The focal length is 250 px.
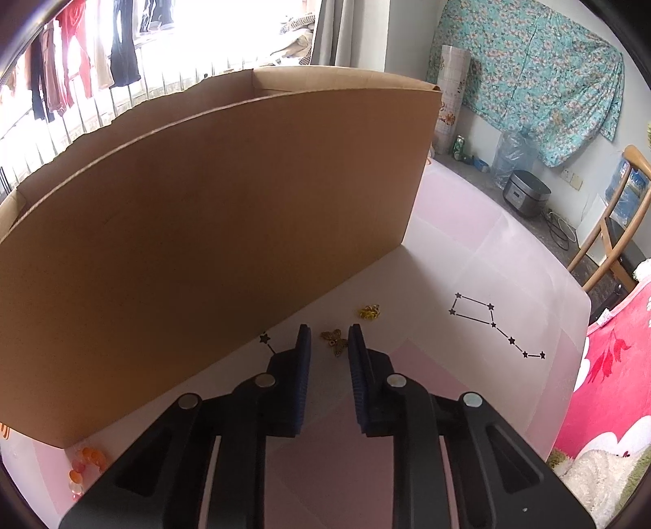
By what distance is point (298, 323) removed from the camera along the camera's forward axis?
0.13 m

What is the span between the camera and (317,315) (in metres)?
0.14

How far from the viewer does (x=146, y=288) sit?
0.207ft

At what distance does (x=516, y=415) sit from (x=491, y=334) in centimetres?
5.5

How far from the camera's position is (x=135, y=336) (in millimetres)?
70

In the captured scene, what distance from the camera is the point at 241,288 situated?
0.10m

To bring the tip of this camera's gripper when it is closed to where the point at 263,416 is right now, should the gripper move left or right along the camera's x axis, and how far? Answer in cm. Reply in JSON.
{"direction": "left", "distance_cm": 1.9}

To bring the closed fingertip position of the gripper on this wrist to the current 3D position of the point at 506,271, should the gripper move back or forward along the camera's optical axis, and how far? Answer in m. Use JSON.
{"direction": "forward", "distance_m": 0.032}

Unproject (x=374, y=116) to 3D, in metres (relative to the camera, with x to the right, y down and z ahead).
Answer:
(0.018, -0.059, 0.080)

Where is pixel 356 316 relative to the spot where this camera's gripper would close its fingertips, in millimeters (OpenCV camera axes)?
(17, -11, 7)

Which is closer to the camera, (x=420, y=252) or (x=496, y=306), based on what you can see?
(x=496, y=306)

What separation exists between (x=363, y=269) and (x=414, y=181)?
0.208 feet

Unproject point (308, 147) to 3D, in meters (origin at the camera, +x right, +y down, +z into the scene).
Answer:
(-0.006, -0.040, 0.073)

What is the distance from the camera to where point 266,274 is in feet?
0.33

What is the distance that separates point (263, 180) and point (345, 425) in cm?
10.5

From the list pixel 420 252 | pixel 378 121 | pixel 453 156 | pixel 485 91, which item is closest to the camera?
pixel 378 121

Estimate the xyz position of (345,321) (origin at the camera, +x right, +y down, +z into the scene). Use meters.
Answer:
(0.010, 0.026, 0.135)

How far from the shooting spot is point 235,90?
0.22m

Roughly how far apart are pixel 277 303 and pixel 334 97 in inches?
3.60

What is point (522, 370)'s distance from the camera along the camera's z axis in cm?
11.1

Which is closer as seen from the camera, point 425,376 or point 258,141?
point 258,141

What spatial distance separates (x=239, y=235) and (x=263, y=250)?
0.01 m

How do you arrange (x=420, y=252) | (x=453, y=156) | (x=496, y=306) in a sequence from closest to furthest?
1. (x=496, y=306)
2. (x=420, y=252)
3. (x=453, y=156)

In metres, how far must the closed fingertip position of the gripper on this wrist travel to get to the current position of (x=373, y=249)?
0.06

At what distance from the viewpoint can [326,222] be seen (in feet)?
0.34

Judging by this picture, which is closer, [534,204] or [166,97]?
[166,97]

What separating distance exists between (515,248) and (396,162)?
0.16 metres
